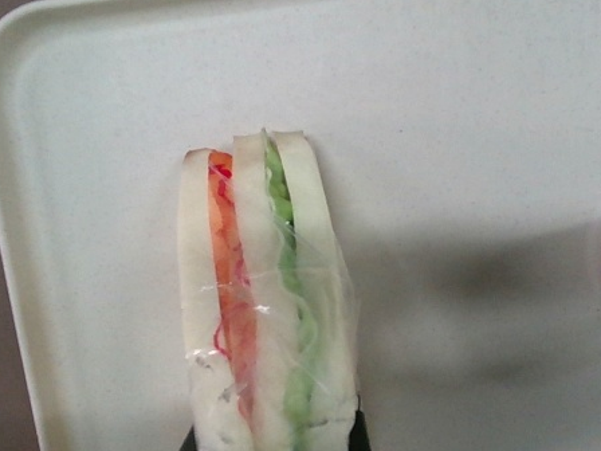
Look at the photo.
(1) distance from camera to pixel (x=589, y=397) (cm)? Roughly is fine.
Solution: 20
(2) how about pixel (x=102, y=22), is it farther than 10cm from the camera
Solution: Yes.
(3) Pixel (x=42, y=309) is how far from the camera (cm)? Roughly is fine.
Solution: 21
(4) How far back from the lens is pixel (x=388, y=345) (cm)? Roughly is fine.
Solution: 20
